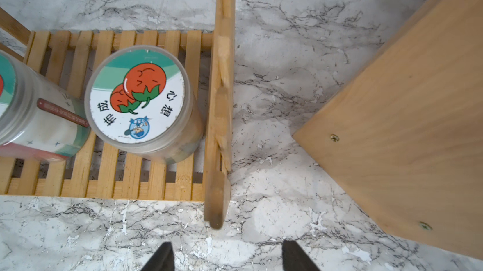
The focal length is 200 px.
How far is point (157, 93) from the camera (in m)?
0.15
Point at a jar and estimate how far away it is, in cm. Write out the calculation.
Location: (10, 114)
Edges: (8, 156), (21, 62)
Span in pixels = √((21 − 8)² + (156 − 62)²) = 95 px
True span ≈ 8.0 cm
Depth = focal length × true span ÷ span in pixels = 200 × 8.0 ÷ 95 = 16.8 cm
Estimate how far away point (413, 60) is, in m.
0.09
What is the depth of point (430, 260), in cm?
21.9
